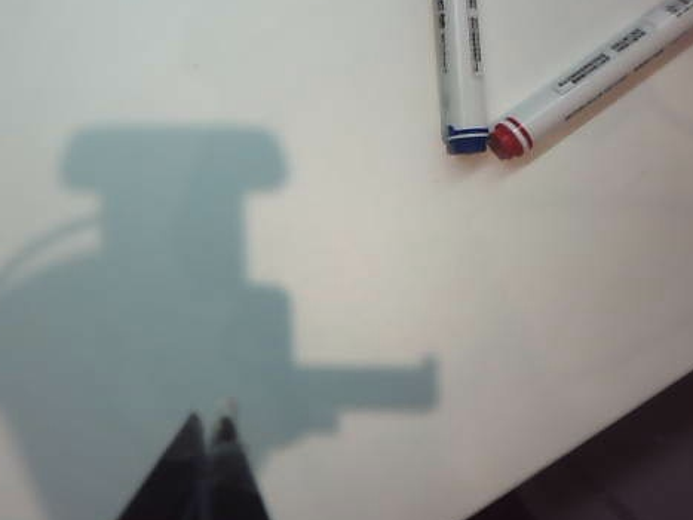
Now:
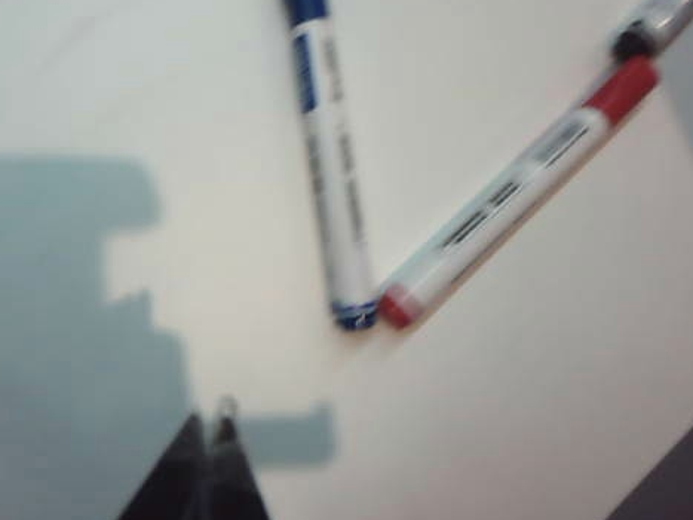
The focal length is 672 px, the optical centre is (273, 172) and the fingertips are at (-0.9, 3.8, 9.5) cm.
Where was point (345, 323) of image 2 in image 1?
[458, 147]
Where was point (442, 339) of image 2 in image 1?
[557, 173]
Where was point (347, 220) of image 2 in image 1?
[468, 53]
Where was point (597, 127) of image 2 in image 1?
out of view
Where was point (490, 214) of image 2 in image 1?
[610, 59]
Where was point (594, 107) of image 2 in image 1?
out of view
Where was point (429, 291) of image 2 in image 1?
[541, 127]
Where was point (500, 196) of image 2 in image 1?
[625, 42]
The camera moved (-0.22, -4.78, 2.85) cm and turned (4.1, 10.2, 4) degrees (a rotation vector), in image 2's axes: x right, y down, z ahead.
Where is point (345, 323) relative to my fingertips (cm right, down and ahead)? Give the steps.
In image 1: (458, 147)
Lens distortion: small
With the camera's turn undone = (458, 147) rotated by (-4.1, -10.2, -4) degrees = (334, 187)
Shift in y = 187 - 323 = -136 px
Pixels from centre = 187 - 172 = 15 px
Depth = (focal length * move down - pixels from centre * move ahead) / shift = (672 * (-4.78) - 15 * 2.85) / (-136) = (-3212.16 - 42.75) / (-136) = -3254.91 / (-136) = 23.9 cm
Right of the camera = (x - centre x) * depth / focal length = (345 - 273) * 23.9 / 672 = 2.6 cm
Down from the camera = (y - centre y) * depth / focal length = (323 - 172) * 23.9 / 672 = 5.4 cm
Offset = (right, down, depth) - fingertips = (2.6, 5.4, 23.9) - (-0.9, 3.8, 9.5) = (3.5, 1.6, 14.4) cm
Is that point where the fingertips would close? no
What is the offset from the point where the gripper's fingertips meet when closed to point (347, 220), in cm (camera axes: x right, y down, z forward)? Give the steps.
In image 1: (468, 53)
Lens distortion: small
With the camera's turn undone = (468, 53) rotated by (-4.1, -10.2, -4) degrees = (335, 97)
Shift in y = 97 - 220 = -123 px
Pixels from centre = 97 - 172 = -75 px
Depth = (focal length * move down - pixels from centre * move ahead) / shift = (672 * (-4.78) - (-75) * 2.85) / (-123) = (-3212.16 - (-213.75)) / (-123) = -2998.41 / (-123) = 24.4 cm
Right of the camera = (x - centre x) * depth / focal length = (347 - 273) * 24.4 / 672 = 2.7 cm
Down from the camera = (y - centre y) * depth / focal length = (220 - 172) * 24.4 / 672 = 1.7 cm
Offset = (right, down, depth) - fingertips = (2.7, 1.7, 24.4) - (-0.9, 3.8, 9.5) = (3.6, -2.1, 14.9) cm
Is that point where the fingertips would close? no
